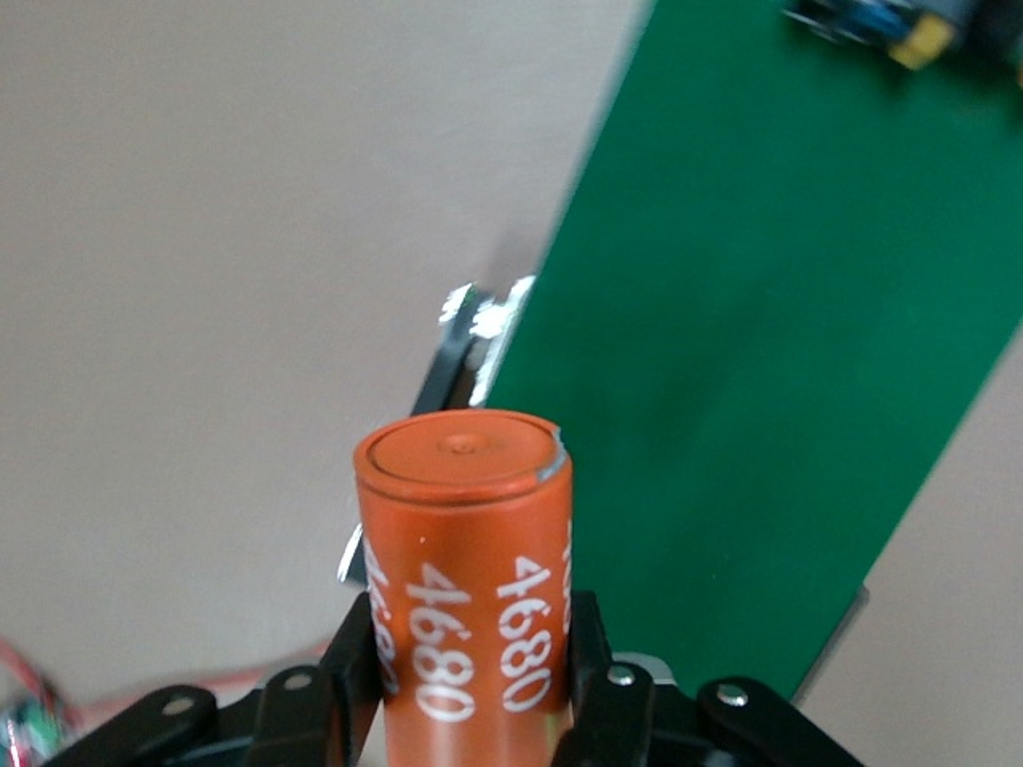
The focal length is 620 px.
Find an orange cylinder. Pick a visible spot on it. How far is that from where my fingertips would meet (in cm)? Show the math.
Where the fingertips would meet: at (477, 624), depth ≈ 16.4 cm
Orange cylinder: at (464, 560), depth ≈ 11.5 cm
Ahead = object depth - fingertip depth = 11.5 - 16.4 = -4.9 cm
Right of the fingertips ≈ 0.1 cm
Down from the fingertips ≈ -3.1 cm
Straight-line distance = √(ahead² + right² + down²) = √((-4.9)² + 0.1² + (-3.1)²) = 5.8 cm
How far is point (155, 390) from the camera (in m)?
0.301
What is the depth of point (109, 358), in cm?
29.9
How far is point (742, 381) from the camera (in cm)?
20.5
